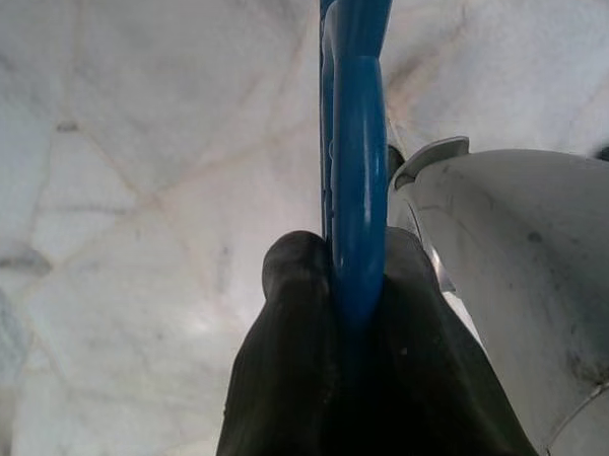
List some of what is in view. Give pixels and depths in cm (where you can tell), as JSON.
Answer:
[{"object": "marble floor", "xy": [138, 194], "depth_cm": 62.5}, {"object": "blue hanger", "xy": [352, 163]}]

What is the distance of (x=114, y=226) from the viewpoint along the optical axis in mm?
642

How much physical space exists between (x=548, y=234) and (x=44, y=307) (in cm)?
77.6

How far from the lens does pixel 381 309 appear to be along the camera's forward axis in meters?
0.067

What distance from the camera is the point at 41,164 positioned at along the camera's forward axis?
0.631 meters

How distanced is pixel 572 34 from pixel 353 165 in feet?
2.070

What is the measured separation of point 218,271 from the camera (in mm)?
639

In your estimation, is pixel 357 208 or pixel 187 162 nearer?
pixel 357 208

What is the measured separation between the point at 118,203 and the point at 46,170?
0.400 feet

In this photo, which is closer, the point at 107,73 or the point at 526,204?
the point at 526,204

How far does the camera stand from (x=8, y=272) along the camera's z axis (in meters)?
0.681

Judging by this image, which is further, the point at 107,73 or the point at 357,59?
the point at 107,73

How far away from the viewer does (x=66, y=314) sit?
2.263 feet

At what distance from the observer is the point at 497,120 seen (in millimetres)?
559

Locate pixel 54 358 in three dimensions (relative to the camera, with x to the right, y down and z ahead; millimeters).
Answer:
(-437, 229, 711)

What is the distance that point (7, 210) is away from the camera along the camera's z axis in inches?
25.79

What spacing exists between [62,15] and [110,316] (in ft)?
1.505

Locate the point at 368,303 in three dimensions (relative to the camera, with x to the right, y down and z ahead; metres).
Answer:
(0.011, 0.013, 0.068)
